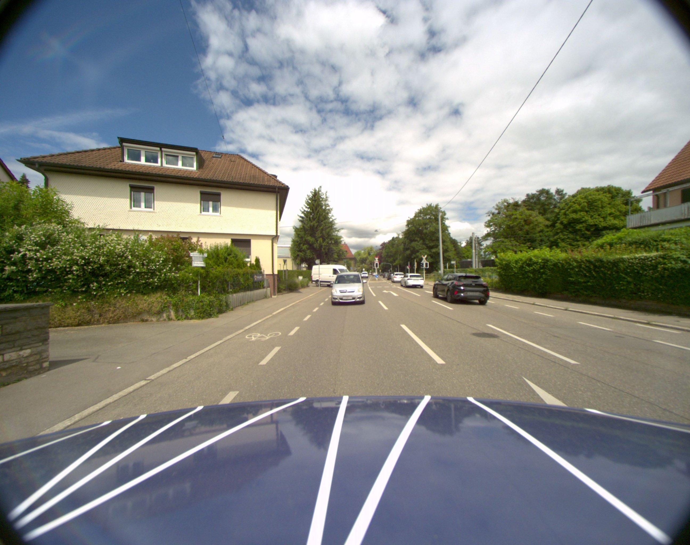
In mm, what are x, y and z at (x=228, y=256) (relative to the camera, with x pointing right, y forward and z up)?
(-6225, 12740, 992)

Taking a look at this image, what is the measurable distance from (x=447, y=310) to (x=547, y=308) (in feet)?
15.9

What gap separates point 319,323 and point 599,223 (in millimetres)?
56424

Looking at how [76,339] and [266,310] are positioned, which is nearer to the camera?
[76,339]

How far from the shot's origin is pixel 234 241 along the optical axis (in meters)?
15.2

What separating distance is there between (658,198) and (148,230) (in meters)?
33.1

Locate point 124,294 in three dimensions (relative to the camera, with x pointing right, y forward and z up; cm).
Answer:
(-669, 732, -59)

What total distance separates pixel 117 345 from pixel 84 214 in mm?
11923

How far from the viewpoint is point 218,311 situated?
9.08 m

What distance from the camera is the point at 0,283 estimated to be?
6168mm

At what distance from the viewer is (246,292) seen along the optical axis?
11915 millimetres

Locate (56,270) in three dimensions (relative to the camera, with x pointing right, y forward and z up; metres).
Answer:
(-7.54, 6.30, 0.13)

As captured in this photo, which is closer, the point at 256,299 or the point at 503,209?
the point at 256,299

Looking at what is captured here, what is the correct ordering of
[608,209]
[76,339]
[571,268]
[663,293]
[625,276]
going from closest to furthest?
[76,339] < [663,293] < [625,276] < [571,268] < [608,209]

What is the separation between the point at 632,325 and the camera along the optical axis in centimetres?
756

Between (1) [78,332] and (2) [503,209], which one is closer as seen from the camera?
(1) [78,332]

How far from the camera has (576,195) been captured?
4970cm

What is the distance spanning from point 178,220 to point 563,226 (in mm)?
61283

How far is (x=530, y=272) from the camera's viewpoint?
46.6 ft

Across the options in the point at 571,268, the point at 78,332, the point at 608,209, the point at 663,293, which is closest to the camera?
the point at 78,332

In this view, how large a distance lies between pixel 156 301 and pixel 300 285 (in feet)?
48.1

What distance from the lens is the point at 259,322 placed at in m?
8.55

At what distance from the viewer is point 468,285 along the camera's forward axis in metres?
10.9
